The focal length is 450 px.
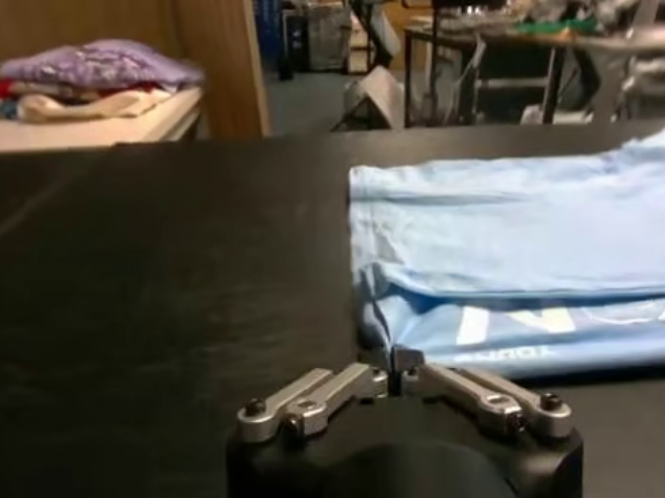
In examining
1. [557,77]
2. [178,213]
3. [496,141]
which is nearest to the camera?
[178,213]

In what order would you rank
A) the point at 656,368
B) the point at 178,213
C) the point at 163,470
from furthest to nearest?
the point at 178,213 → the point at 656,368 → the point at 163,470

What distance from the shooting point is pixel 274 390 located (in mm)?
214

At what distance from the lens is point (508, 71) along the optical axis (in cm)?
366.2

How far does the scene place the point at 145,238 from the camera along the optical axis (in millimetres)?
359

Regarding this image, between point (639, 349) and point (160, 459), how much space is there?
0.739ft

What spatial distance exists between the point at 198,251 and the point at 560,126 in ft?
1.667

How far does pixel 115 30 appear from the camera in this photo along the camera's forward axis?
47.94 inches

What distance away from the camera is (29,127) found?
696 mm

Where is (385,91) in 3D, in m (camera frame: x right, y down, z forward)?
(0.384, -1.132, 3.202)

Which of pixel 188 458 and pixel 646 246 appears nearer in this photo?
pixel 188 458

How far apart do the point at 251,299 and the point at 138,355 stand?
0.224 ft

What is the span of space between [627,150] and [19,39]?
135.6 cm

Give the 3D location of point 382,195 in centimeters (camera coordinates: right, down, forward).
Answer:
(4.6, -4.8, 40.0)

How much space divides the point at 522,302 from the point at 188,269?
0.724 ft

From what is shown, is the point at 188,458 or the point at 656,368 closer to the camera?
the point at 188,458

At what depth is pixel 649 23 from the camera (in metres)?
1.492

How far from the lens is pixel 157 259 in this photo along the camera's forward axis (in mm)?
329

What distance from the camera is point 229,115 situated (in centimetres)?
110.3

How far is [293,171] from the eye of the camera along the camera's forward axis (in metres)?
0.476

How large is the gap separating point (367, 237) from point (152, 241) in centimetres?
16.5

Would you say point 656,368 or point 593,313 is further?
point 593,313

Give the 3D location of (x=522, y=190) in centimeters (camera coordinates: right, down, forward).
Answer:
(17.4, -5.4, 39.6)
